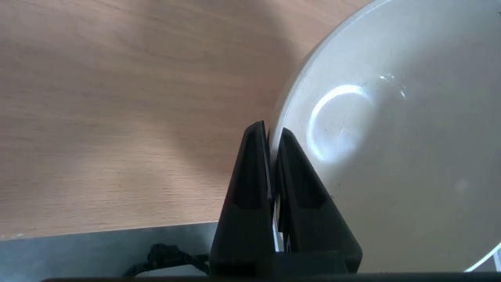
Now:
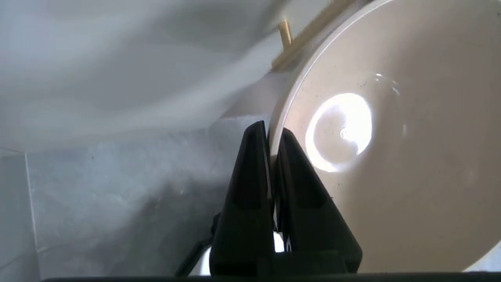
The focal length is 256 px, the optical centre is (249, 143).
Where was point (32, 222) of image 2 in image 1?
out of view
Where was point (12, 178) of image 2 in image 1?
out of view
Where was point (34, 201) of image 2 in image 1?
out of view
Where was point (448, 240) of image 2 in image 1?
out of view
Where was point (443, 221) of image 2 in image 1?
out of view
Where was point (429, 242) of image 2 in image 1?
out of view
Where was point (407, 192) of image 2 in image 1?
out of view
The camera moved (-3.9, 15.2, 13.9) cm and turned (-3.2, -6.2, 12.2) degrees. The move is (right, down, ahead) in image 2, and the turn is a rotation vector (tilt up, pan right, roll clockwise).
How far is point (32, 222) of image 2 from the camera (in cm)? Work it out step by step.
Same point in image 1: out of view, so can't triangulate
Estimated depth ≈ 56.8 cm
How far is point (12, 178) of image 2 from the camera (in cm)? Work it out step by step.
Same point in image 1: out of view, so can't triangulate
Estimated depth ≈ 52.8 cm
